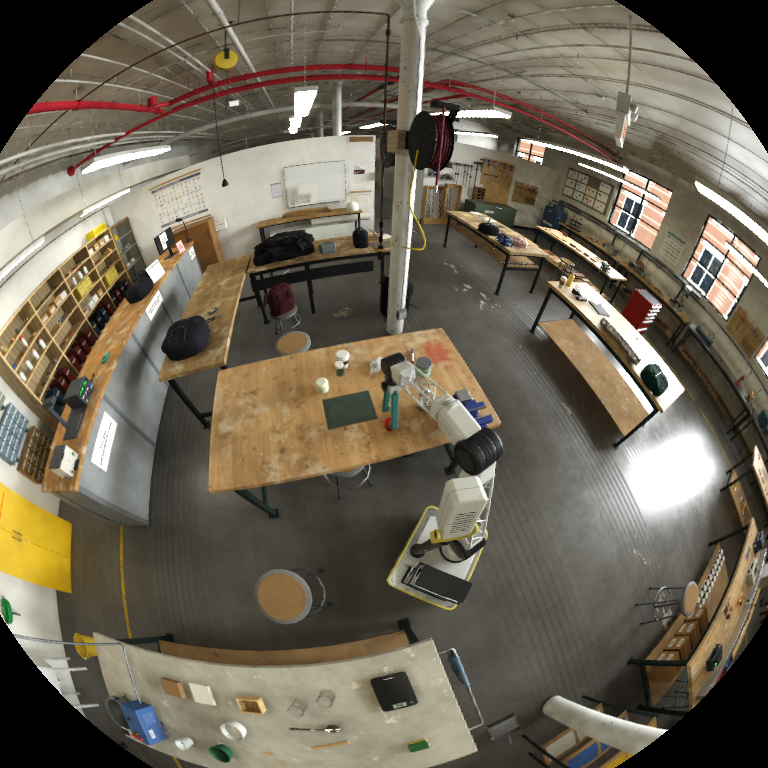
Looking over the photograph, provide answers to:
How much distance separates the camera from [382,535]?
6.189ft

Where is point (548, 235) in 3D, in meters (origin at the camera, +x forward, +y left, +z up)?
(4.860, -3.871, 3.495)

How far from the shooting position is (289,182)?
3.994 m

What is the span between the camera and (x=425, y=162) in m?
1.444

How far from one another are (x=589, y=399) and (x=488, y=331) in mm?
1688

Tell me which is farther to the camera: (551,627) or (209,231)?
(209,231)

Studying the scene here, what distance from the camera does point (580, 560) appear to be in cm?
161.6

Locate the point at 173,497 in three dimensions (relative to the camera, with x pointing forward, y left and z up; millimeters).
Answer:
(1883, 2028, -1093)

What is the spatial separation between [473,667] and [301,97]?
5.407 m

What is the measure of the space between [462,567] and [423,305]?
3377mm

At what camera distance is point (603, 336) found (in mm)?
2297

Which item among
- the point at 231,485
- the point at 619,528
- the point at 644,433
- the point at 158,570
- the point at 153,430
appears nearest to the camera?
the point at 231,485

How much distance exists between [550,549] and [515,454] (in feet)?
3.264

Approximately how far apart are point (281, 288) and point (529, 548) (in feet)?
11.661

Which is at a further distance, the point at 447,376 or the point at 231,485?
the point at 447,376

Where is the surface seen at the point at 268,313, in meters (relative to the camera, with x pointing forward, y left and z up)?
(3.635, 1.699, 1.037)

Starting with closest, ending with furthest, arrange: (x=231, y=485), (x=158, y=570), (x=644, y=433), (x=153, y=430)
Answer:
1. (x=231, y=485)
2. (x=158, y=570)
3. (x=153, y=430)
4. (x=644, y=433)

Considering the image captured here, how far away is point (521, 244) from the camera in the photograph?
11.776 ft

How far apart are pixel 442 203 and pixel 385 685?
337.40 inches

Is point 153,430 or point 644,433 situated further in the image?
point 644,433

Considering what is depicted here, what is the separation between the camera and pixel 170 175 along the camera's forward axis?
2867mm

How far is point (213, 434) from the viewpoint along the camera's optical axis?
1.443 m

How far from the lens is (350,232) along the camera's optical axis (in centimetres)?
487.9
